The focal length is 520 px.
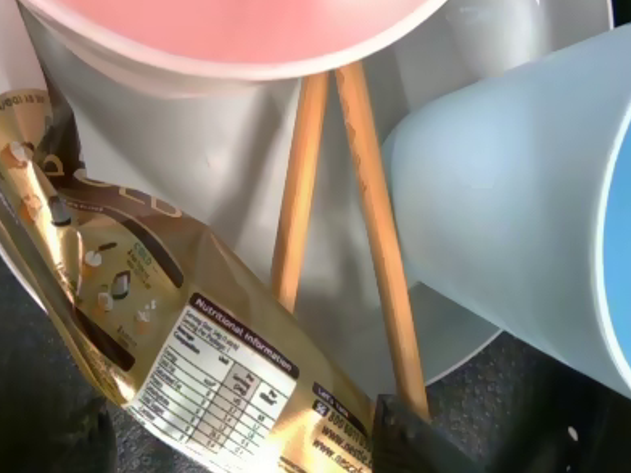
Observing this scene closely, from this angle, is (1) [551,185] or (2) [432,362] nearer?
(1) [551,185]

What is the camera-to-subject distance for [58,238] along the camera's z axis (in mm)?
83

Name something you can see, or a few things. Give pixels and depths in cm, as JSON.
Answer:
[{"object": "blue cup", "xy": [569, 174], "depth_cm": 9.2}, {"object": "pale plate", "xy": [198, 158], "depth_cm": 14.4}, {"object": "crinkled gold wrapper", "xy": [166, 349], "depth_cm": 9.7}]

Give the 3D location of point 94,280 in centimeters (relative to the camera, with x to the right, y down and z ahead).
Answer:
(-3.9, 0.8, 8.8)

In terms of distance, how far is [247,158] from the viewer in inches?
5.89

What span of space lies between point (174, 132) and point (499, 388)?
0.479ft

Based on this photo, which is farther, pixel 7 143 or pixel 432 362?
pixel 432 362

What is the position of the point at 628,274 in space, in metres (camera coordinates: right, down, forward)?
(0.075, 0.009, 0.137)

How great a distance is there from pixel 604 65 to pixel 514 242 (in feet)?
0.11

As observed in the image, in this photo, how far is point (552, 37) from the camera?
0.18 meters

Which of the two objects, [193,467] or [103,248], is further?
[193,467]

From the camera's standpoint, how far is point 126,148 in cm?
13.6

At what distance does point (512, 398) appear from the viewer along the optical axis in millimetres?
201

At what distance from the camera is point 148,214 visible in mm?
100

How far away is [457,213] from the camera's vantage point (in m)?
0.12

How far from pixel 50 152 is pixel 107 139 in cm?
5.1

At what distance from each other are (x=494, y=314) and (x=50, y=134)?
0.10m

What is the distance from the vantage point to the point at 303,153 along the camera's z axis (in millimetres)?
137
